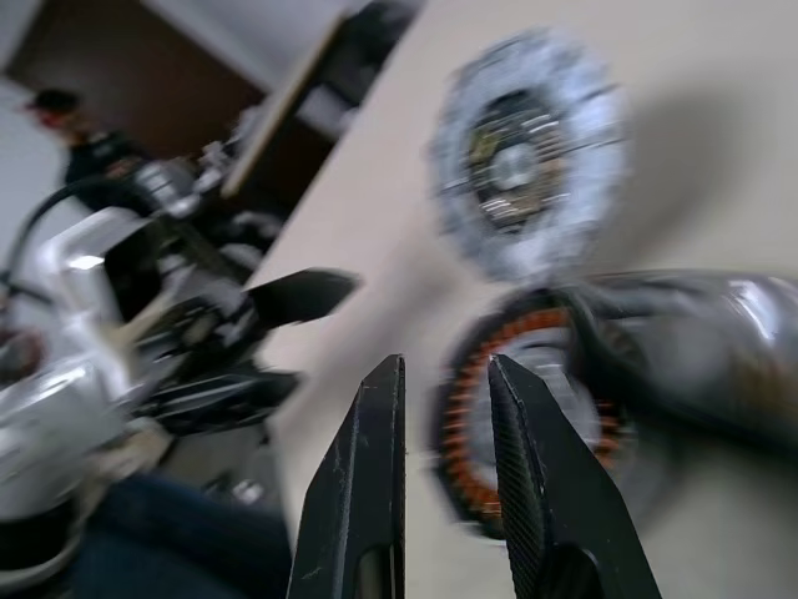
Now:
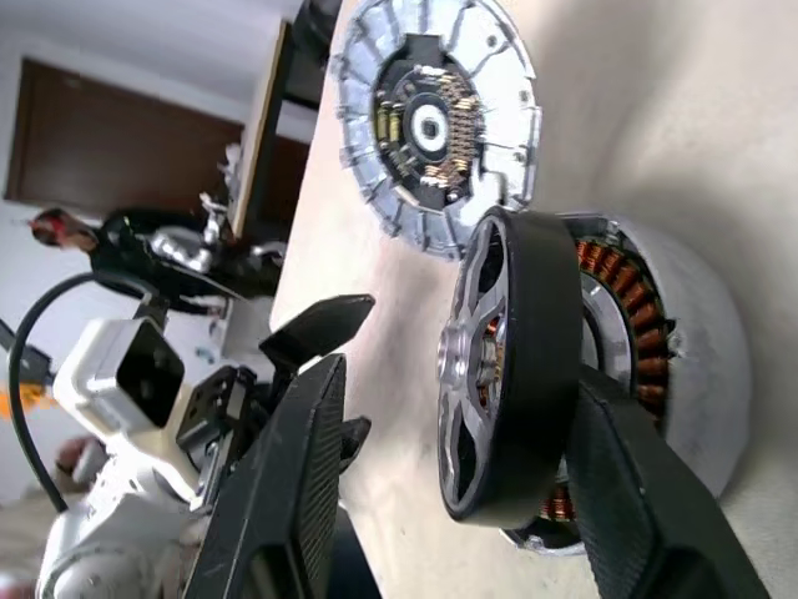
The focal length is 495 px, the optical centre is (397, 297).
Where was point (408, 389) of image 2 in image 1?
hidden
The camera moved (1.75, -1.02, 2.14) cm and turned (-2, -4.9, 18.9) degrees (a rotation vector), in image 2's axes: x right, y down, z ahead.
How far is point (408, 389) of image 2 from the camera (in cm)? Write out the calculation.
In image 1: hidden, so can't triangulate
Depth by eye ≈ 26.8 cm
